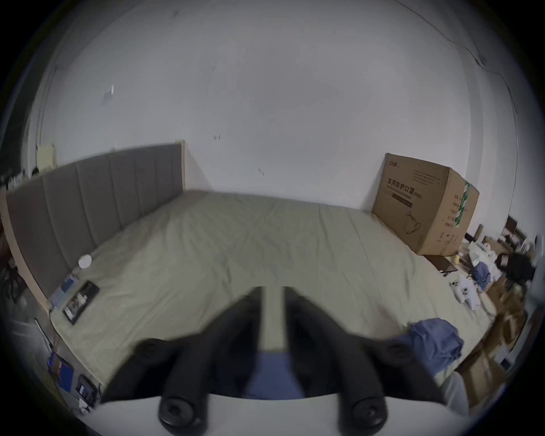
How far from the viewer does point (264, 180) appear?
1.110 metres

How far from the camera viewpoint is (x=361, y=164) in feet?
3.362

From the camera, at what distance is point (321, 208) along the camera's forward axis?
104.3 centimetres

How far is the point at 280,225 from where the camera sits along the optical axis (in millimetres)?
747

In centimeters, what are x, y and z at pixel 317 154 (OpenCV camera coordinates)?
(30.3, -43.8, 102.0)

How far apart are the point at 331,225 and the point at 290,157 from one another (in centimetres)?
53.6

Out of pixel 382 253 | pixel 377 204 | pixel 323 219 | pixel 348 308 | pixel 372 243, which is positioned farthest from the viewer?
pixel 377 204

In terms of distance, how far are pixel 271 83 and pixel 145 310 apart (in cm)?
127.4

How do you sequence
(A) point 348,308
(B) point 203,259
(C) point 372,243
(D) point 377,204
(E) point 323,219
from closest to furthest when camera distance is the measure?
(A) point 348,308 < (B) point 203,259 < (C) point 372,243 < (E) point 323,219 < (D) point 377,204

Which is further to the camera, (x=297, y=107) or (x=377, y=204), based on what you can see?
(x=377, y=204)

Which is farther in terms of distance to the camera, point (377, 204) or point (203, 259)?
point (377, 204)

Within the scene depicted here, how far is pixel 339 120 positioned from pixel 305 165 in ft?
1.320

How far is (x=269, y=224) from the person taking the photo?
29.16 inches

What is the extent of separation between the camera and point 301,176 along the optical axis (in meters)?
1.087

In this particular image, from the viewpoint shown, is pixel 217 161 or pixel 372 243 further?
pixel 217 161

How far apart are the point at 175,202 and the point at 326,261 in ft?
2.885

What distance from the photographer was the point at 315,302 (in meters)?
0.373

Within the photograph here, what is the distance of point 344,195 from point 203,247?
3.360 feet

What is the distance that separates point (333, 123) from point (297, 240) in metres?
0.839

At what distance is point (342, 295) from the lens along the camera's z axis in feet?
1.302

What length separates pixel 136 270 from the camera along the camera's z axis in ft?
1.166

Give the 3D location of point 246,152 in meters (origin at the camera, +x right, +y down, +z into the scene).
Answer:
(-0.178, -0.454, 1.029)

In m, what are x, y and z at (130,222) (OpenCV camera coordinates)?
(-0.678, 0.019, 0.573)
